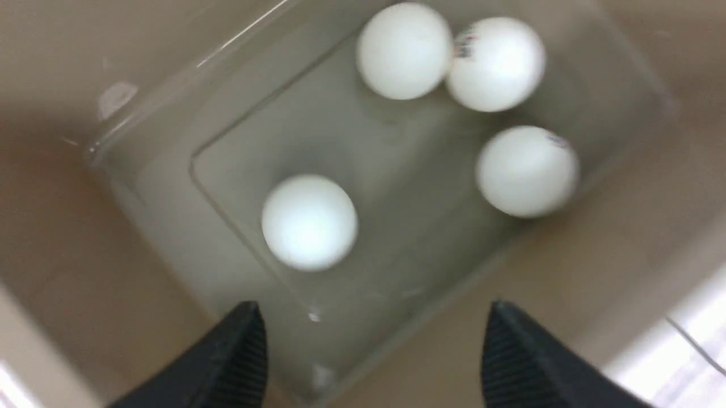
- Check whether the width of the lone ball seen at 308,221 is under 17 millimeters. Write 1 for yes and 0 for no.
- 0
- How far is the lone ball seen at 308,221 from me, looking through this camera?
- 20 centimeters
